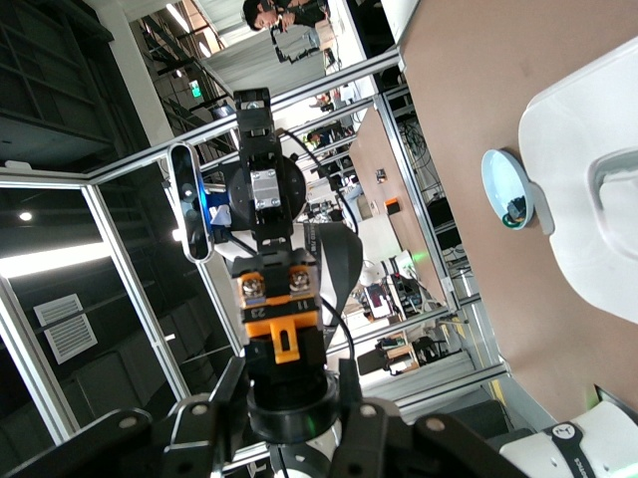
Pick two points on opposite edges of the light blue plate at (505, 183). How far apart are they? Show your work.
Real size ≈ 18.2 cm
Opposite edges: (492, 150), (523, 226)
Size in pixels = sqrt((523 - 492)^2 + (226 - 150)^2) = 82 px
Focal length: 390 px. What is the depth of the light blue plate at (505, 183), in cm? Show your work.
Distance from the camera = focal length * real size / size in pixels = 390 * 18.2 / 82 = 86.6 cm
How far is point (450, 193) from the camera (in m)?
1.295
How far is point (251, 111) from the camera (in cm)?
19.7
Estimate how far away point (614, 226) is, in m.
0.342
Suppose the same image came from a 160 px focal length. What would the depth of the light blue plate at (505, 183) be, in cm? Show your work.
Distance from the camera = focal length * real size / size in pixels = 160 * 18.2 / 82 = 35.5 cm
